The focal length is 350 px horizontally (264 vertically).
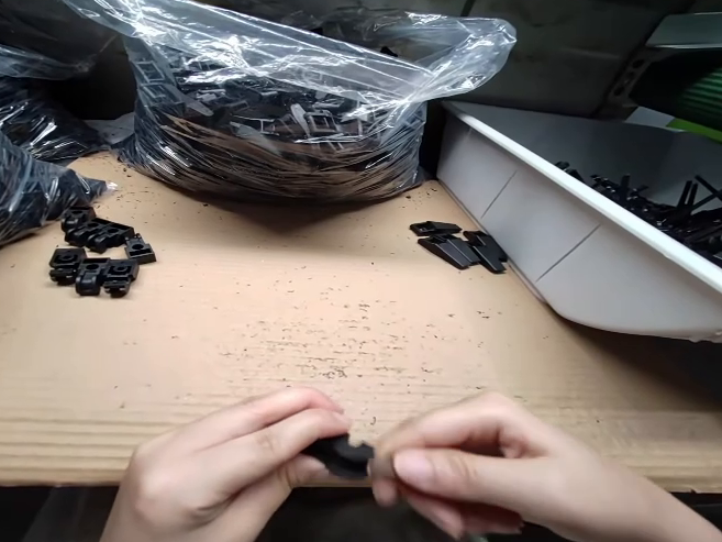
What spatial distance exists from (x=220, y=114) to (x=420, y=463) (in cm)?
27.9

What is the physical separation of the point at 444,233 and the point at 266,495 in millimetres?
322

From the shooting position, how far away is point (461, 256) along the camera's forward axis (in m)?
0.354

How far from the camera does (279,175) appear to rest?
0.270 m

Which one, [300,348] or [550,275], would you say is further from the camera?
[550,275]

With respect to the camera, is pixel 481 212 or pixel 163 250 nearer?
pixel 163 250

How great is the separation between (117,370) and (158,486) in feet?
0.349

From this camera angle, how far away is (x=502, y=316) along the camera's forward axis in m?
0.304

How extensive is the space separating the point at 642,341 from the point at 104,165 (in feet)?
1.845

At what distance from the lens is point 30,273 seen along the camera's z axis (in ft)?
0.713

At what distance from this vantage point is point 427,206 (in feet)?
1.456

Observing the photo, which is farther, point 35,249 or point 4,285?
point 35,249

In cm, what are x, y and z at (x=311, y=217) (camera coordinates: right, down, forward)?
(-5.2, -7.5, 36.5)

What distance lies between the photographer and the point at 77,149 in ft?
1.145

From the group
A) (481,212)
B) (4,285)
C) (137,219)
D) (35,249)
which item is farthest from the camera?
(481,212)

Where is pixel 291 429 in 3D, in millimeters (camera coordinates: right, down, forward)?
(-27, 79, 134)

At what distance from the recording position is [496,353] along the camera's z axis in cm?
27.0

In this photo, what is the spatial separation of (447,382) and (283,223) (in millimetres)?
230

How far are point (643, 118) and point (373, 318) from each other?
2.135 feet

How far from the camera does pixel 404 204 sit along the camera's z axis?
43.5 centimetres

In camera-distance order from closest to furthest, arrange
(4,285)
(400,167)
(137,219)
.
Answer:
(4,285) → (137,219) → (400,167)

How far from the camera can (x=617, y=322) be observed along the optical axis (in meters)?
0.268

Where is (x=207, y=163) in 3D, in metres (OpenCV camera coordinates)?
(-0.134, -0.126, 0.282)
